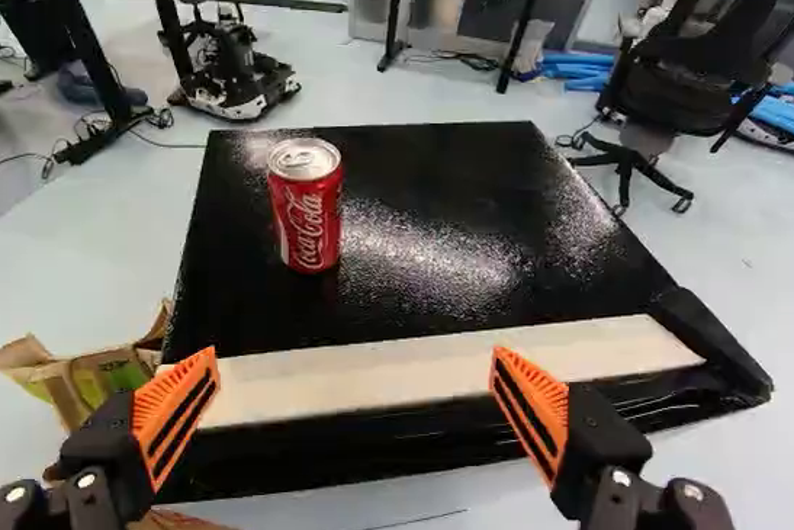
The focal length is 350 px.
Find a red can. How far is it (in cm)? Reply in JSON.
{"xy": [305, 170], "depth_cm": 26.1}
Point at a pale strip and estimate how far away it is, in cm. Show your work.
Position in the image: (286, 385)
Endpoints: (445, 336), (452, 398)
Size in the image = sqrt((452 - 445)^2 + (398 - 336)^2) = 62 px
True size ≈ 4.9 cm
Depth = focal length * true size / size in the image = 350 * 4.9 / 62 = 27.7 cm
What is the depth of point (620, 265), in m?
0.34
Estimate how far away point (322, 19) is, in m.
3.25
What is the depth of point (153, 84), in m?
2.30
